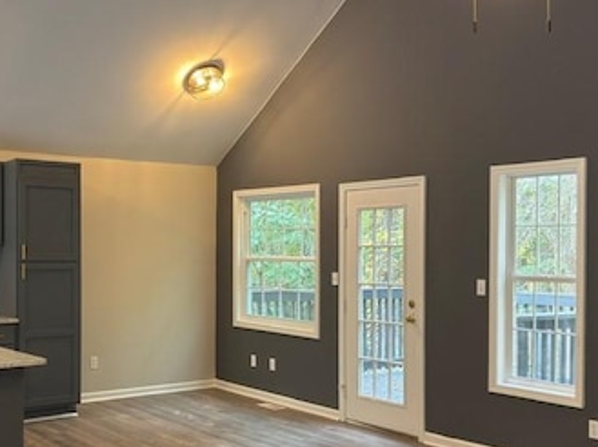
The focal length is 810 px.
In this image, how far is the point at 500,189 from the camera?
226 inches

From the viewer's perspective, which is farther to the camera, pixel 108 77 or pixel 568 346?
pixel 108 77

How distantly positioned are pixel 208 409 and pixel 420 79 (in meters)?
3.32

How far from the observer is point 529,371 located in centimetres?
561

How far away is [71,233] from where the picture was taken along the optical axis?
22.1 ft

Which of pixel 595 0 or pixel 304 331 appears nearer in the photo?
pixel 595 0

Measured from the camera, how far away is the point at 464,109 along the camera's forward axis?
19.7ft

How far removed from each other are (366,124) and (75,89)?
7.81ft

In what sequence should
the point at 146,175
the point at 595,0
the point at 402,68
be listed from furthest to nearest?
the point at 146,175 > the point at 402,68 > the point at 595,0

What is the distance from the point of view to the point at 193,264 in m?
8.17

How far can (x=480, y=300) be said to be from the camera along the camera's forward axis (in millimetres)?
5806

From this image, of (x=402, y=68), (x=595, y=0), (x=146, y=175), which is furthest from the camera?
(x=146, y=175)

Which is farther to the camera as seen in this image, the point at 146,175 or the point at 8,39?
the point at 146,175

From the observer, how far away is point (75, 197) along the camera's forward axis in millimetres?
6789

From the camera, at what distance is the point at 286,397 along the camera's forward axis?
7.42 meters

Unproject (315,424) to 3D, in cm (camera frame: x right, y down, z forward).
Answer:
(13, 165, 670)

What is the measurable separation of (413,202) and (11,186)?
3255mm

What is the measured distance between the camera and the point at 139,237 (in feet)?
25.4

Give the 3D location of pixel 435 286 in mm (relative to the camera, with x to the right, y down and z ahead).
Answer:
(985, 464, 6121)

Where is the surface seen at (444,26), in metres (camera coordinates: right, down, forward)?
(1.04, -1.43, 6.14)

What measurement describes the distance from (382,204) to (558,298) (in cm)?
164

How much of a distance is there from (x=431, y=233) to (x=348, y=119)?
4.33ft

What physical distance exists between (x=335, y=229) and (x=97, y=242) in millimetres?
2237
